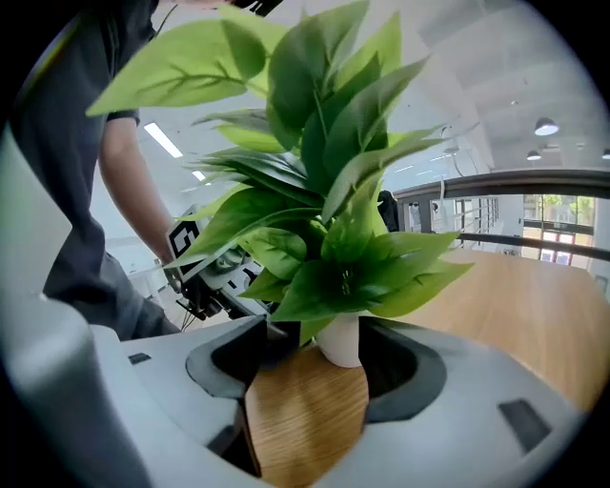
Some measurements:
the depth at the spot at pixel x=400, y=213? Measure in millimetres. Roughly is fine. 734
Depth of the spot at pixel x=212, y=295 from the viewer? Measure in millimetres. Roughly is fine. 155
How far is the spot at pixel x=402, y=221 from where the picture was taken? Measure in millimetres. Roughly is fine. 734
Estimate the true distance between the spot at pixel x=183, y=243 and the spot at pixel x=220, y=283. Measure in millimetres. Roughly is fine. 67
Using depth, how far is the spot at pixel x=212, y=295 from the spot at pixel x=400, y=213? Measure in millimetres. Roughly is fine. 909
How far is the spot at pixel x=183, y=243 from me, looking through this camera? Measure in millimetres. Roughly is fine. 140
